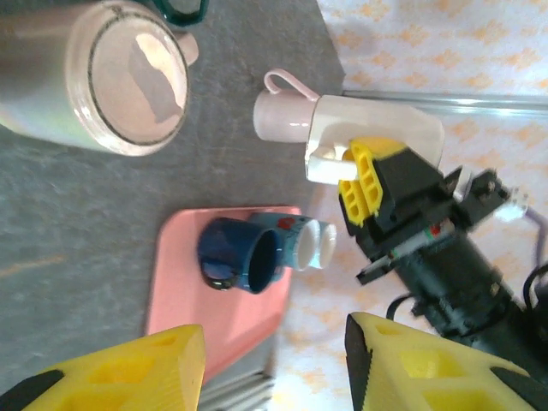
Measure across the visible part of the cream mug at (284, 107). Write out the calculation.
True span ≈ 9.7 cm
Edges: (275, 140), (293, 76)
Span in pixels = √((293 − 275)² + (140 − 76)²) = 66 px
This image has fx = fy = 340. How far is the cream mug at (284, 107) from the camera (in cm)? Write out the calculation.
Depth = focal length × true span ÷ span in pixels = 340 × 9.7 ÷ 66 = 50.0 cm
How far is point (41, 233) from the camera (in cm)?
27.2
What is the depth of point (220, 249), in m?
0.421
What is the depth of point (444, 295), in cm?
21.8
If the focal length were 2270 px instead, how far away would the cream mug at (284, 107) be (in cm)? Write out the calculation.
Depth = focal length × true span ÷ span in pixels = 2270 × 9.7 ÷ 66 = 333.6 cm
